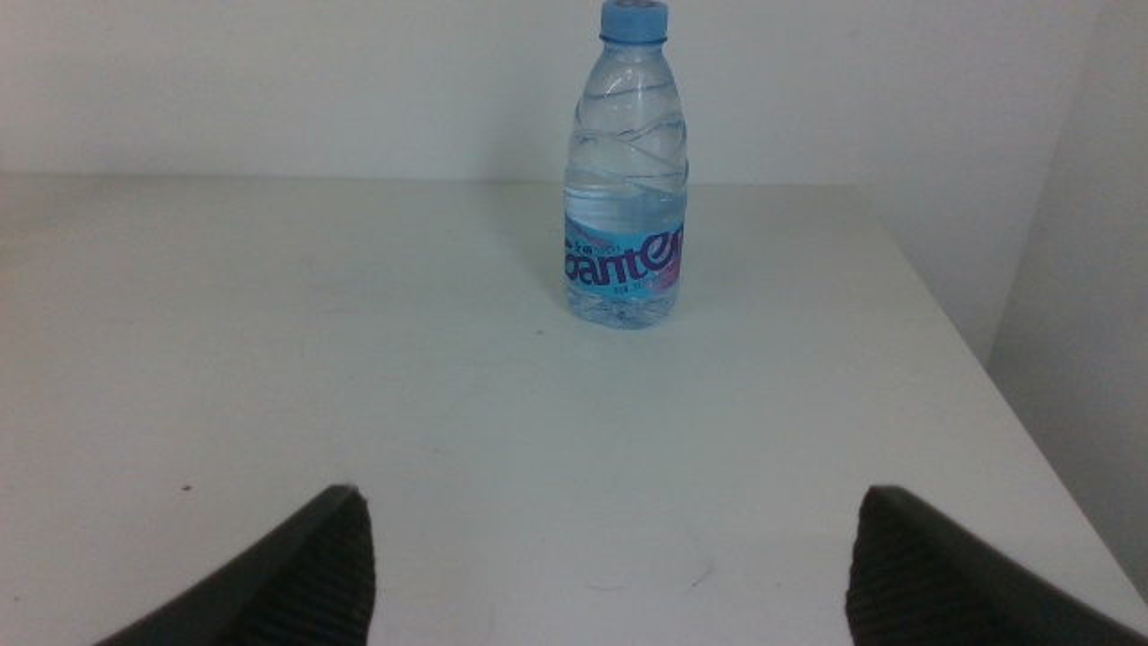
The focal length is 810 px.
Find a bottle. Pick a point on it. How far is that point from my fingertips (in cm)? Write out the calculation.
Where the fingertips would meet: pixel (619, 538), depth ≈ 11.9 cm
Bottle: pixel (628, 169), depth ≈ 40.8 cm
Forward = object depth − fingertip depth = 40.8 − 11.9 = 28.9 cm
Right of the fingertips ≈ 2.1 cm
Down from the fingertips ≈ -10.8 cm
Straight-line distance = √(forward² + right² + down²) = √(28.9² + 2.1² + (-10.8)²) = 30.9 cm
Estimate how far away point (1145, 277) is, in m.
0.521
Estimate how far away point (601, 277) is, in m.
0.435
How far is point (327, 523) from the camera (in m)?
0.101
